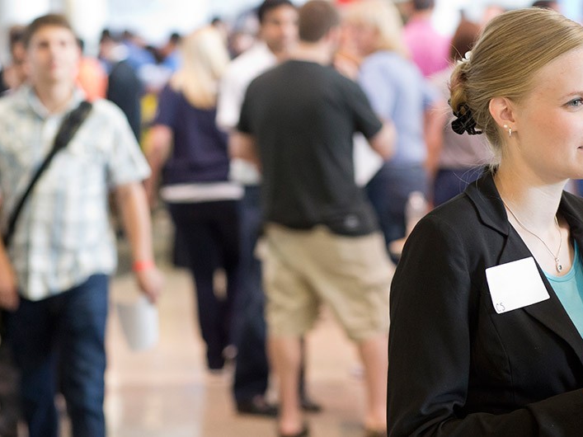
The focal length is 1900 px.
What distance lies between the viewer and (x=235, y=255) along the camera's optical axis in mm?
9934

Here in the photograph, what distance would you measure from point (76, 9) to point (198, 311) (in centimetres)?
1897

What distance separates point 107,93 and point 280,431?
9.29 ft

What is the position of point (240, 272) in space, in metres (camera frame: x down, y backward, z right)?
(0.27, -9.64, -0.26)

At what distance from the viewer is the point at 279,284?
774cm

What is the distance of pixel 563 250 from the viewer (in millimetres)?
3208

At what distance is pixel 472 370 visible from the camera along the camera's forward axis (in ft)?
9.61

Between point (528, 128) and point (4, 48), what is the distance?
76.8 feet

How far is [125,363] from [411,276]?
7.91 m

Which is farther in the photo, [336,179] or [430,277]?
[336,179]

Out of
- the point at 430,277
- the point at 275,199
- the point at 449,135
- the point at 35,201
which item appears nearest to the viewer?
the point at 430,277

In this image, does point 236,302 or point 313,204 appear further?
point 236,302

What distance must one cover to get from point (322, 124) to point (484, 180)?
414cm

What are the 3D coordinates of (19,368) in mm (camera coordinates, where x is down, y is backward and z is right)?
(521, -6589, -943)

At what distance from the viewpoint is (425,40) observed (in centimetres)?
1191

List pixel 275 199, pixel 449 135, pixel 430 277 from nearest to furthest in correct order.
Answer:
pixel 430 277 → pixel 275 199 → pixel 449 135

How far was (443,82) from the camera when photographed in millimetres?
3624

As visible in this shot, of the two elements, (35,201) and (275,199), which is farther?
(275,199)

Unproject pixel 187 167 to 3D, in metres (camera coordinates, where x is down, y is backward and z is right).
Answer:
(-0.26, -9.79, -0.54)

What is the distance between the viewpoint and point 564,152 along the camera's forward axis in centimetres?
294

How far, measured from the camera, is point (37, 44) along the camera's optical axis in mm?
6424

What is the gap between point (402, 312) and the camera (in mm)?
2903

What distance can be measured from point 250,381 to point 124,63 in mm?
2265
